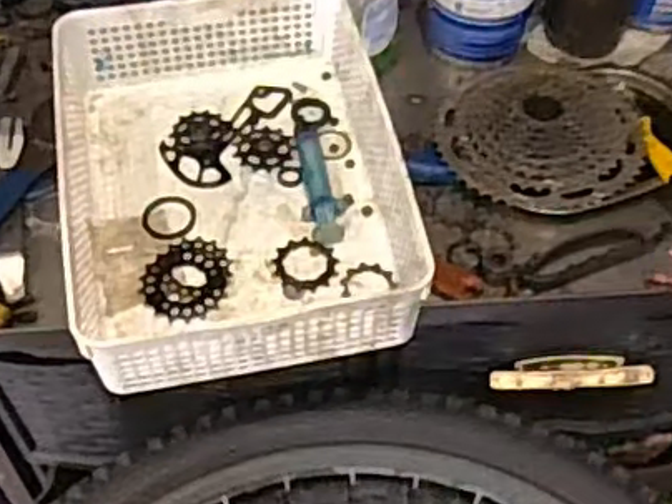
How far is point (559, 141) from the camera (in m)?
0.823
